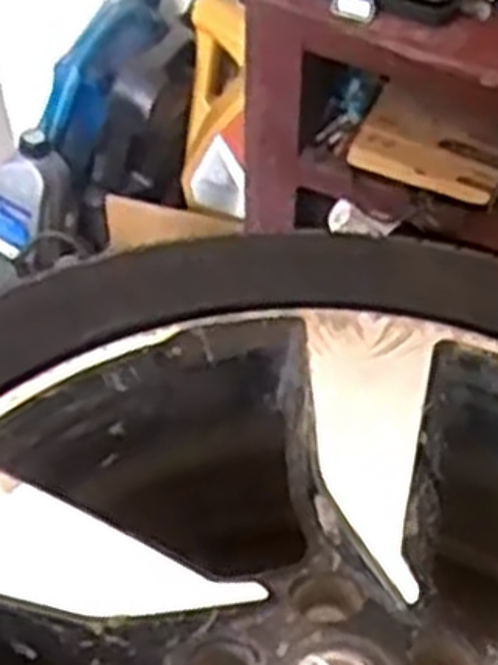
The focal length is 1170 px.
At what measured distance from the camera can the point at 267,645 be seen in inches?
21.73

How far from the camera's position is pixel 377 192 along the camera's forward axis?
1262mm

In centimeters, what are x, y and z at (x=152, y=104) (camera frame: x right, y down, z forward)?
(-13.0, -31.1, 166.5)

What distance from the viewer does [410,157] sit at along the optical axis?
1243 millimetres

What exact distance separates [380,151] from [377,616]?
30.15 inches

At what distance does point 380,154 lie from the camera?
1253mm

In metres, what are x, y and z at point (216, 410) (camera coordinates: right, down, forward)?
(-0.019, 0.047, 0.705)

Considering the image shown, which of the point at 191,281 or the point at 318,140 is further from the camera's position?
the point at 318,140

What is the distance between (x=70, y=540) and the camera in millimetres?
581

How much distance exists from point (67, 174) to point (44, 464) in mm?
1100

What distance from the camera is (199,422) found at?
70.5cm

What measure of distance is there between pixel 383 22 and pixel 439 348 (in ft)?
1.990

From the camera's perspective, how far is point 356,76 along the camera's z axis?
52.88 inches

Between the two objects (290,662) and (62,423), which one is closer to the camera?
(290,662)

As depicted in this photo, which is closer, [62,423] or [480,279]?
[62,423]

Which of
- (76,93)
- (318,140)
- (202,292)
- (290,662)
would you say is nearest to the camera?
(290,662)

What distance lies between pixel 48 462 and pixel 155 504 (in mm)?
102

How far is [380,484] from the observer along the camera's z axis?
1.984ft

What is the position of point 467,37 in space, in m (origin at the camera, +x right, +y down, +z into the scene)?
(0.218, -0.291, 1.182)

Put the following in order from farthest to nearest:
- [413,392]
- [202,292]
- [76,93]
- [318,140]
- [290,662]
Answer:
[76,93] → [318,140] → [202,292] → [413,392] → [290,662]

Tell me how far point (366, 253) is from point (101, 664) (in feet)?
1.023

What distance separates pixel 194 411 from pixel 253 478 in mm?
76

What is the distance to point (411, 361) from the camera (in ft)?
2.184
